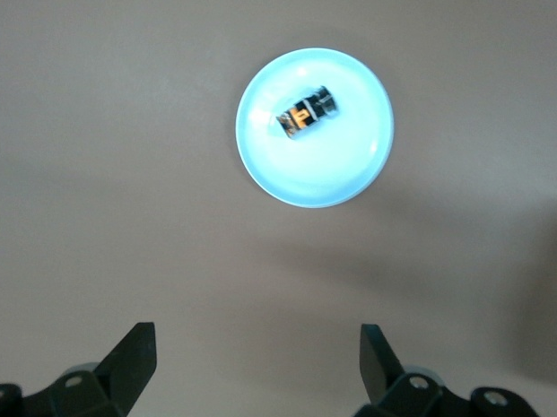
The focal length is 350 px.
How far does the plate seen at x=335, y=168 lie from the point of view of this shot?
436 millimeters
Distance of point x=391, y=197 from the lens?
447 millimeters
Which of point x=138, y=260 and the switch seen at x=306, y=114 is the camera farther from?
Point x=138, y=260
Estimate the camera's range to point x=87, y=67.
428 millimeters
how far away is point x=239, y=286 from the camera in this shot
474 millimeters
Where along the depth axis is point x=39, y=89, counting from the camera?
435 millimeters
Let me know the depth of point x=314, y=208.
452 millimeters
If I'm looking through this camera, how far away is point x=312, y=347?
488 millimeters
